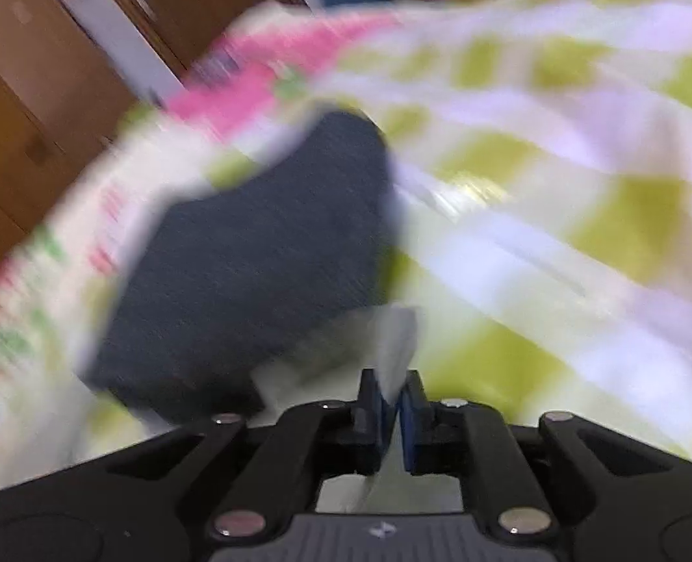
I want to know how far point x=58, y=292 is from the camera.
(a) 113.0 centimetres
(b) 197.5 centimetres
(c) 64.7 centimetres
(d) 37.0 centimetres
c
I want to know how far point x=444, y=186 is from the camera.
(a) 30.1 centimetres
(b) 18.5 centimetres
a
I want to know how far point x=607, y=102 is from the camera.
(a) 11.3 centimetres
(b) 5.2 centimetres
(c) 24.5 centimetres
c
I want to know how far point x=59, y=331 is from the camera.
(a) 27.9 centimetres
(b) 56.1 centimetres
b
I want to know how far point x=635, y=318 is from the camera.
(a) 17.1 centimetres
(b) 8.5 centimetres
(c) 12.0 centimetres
a
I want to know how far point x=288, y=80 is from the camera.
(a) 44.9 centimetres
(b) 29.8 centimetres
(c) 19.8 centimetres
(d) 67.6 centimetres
d
